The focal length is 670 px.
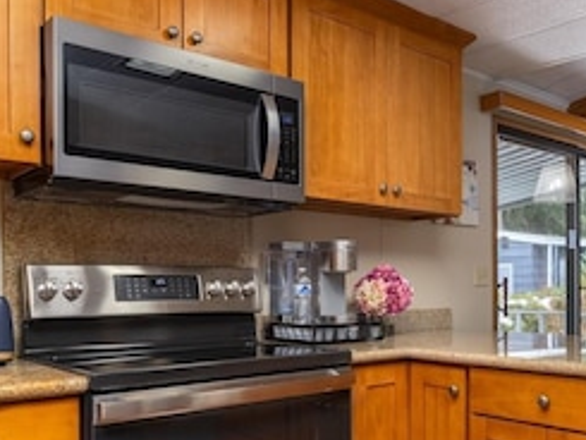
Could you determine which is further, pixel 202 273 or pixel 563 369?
pixel 202 273

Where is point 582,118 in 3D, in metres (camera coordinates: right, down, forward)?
(1.67, -0.60, 3.68)

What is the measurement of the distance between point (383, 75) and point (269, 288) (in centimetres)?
87

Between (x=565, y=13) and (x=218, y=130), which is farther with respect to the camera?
(x=565, y=13)

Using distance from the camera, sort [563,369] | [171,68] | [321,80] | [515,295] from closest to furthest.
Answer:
[563,369] < [171,68] < [321,80] < [515,295]

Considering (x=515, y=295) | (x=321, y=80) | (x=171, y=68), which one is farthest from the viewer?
(x=515, y=295)

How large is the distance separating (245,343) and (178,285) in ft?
0.95

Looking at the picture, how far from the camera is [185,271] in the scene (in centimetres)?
222

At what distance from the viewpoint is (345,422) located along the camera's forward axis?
6.24ft

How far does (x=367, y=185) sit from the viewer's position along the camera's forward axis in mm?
2405

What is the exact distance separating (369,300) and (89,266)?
913 millimetres

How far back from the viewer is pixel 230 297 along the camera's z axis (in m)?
2.29

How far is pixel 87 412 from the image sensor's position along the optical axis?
5.13 feet

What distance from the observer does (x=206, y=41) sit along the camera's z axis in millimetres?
2136

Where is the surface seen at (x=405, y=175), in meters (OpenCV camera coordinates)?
(0.43, -0.16, 2.51)

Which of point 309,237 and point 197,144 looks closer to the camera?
point 197,144

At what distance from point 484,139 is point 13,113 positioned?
212 centimetres

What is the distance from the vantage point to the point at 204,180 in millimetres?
2000

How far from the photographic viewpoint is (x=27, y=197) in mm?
2097

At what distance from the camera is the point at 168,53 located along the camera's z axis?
197 centimetres

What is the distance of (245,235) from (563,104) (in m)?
2.21

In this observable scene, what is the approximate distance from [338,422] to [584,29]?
1857 mm

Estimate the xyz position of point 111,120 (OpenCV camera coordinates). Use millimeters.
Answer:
(-427, -235, 1893)
